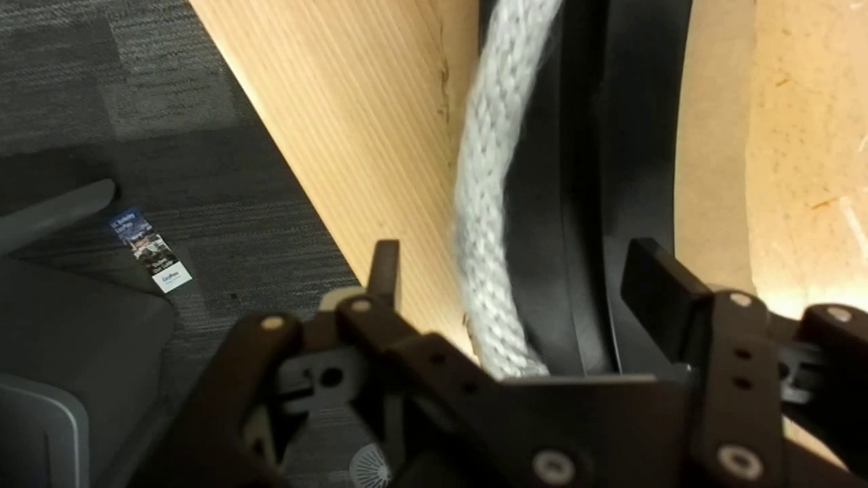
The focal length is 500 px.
What's the distance to the small printed card from the camera position, in m? -> About 1.21 m.
